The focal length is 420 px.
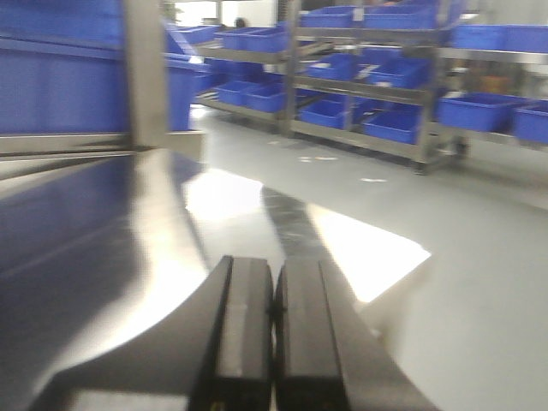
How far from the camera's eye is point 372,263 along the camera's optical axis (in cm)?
44.3

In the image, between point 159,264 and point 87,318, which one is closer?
point 87,318

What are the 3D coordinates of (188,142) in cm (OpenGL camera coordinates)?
(-16.9, 9.7, -94.7)

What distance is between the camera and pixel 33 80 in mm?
725

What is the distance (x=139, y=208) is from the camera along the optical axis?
1.867 ft

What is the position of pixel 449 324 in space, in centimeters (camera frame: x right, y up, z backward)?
(60.8, -45.6, -140.1)

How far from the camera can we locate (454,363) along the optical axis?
4.084ft

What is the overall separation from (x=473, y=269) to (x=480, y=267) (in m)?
0.042

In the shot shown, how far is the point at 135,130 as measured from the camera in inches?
32.37

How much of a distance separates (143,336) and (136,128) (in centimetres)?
78.5

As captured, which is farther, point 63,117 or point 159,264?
point 63,117

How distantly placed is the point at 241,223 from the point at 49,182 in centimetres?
32.7

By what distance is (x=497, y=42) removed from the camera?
2.415 meters

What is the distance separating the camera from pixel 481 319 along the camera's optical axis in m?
1.433

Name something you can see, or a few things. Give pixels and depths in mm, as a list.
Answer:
- steel post (146,77): 788 mm
- large blue bin (60,86): 756 mm
- steel table (104,232): 499 mm

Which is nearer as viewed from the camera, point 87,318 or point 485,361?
point 87,318

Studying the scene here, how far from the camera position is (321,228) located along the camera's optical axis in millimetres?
526

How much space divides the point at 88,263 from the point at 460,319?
1352 millimetres
